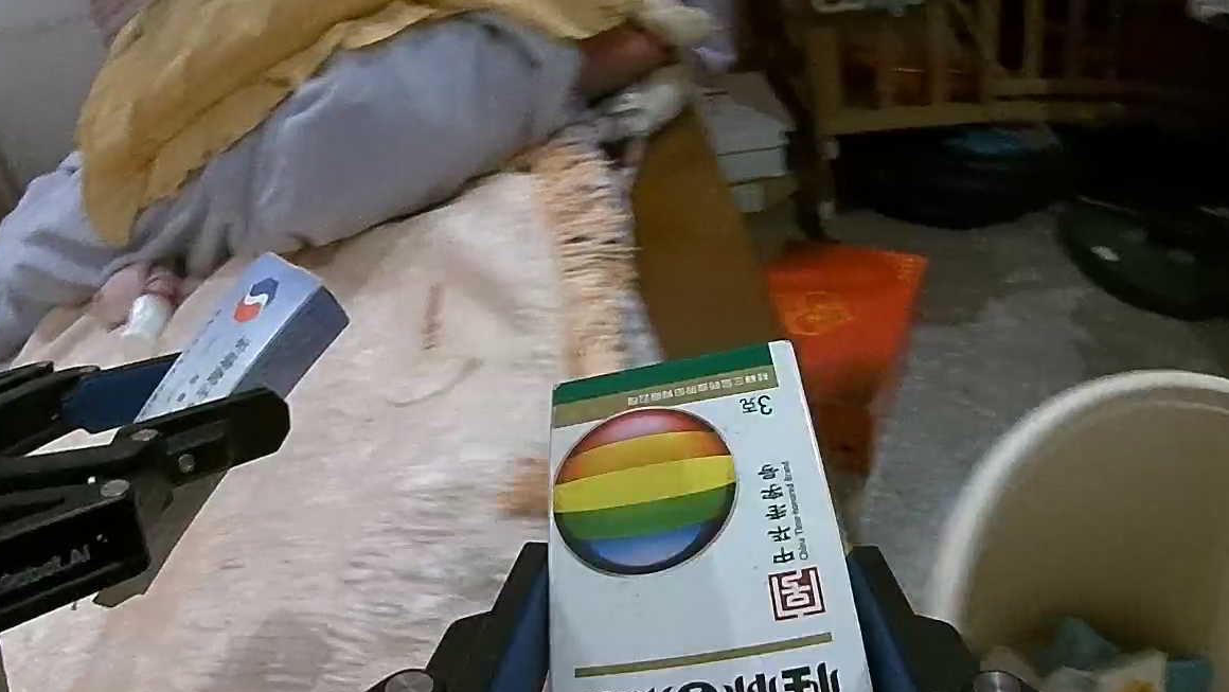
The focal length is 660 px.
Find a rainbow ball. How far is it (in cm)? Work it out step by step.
Location: (645, 492)
Endpoints: (553, 491), (734, 491)
Size in the image = 734 - 553 = 181 px
True size ≈ 3.3 cm
Depth = focal length · true size / size in the image = 660 · 3.3 / 181 = 12.0 cm
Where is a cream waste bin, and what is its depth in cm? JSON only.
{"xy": [1204, 408], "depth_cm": 23.4}
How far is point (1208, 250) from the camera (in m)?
0.88
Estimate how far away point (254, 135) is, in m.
0.44
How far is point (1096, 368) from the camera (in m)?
0.82
